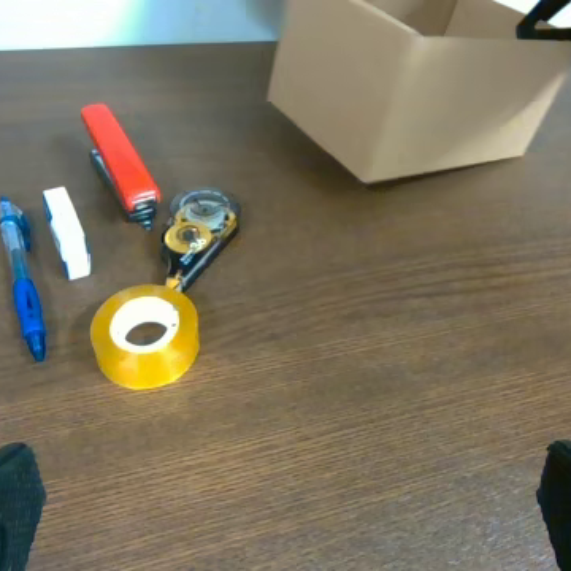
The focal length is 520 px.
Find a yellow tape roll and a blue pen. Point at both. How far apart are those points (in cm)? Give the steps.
Yellow tape roll: pixel (143, 365), depth ≈ 25.0 cm
Blue pen: pixel (16, 235), depth ≈ 31.4 cm
Offset across the image ≈ 12.0 cm
Depth offset = 31.4 - 25.0 = 6.4 cm
Total distance = √(offset across the image² + depth offset²) = √(12.0² + 6.4²) = 13.6 cm
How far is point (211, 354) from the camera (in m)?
0.28
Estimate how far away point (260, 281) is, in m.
0.32
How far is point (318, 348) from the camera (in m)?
0.29
